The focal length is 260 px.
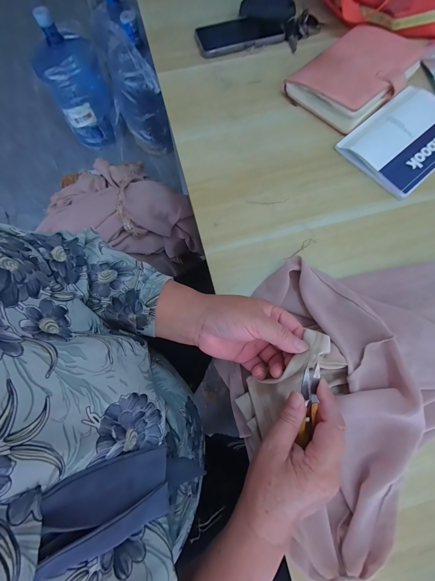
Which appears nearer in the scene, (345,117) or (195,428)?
(195,428)

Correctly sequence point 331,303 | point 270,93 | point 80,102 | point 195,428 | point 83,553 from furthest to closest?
point 80,102 → point 270,93 → point 195,428 → point 331,303 → point 83,553

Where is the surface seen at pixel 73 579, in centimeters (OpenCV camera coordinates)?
(-9.0, 18.1, 16.3)

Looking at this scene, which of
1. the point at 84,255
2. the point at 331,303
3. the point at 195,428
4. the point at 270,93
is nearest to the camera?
the point at 84,255

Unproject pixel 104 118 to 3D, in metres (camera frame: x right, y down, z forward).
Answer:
(-0.516, -0.785, 1.186)

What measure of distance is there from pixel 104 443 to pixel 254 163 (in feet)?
1.38

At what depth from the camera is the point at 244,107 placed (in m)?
0.46

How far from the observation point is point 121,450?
211 millimetres

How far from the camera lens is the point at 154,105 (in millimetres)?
1074

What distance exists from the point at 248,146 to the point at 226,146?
0.119 ft

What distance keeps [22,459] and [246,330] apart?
0.18 m

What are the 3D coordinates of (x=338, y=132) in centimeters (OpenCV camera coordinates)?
(20.5, -26.8, 43.9)

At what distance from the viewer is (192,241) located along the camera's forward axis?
23.35 inches

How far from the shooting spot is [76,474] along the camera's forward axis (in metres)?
0.18

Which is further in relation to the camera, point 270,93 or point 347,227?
point 270,93

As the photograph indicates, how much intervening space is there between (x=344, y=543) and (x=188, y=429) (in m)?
0.20

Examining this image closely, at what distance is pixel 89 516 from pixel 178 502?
16.6 cm

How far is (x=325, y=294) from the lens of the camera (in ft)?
1.12

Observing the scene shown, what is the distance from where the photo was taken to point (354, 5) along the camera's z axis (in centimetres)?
48.1

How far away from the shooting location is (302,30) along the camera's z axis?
0.51m

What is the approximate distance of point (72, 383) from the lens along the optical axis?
19.9 cm

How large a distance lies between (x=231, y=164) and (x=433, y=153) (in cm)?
31.9

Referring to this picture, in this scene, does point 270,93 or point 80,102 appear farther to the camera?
point 80,102
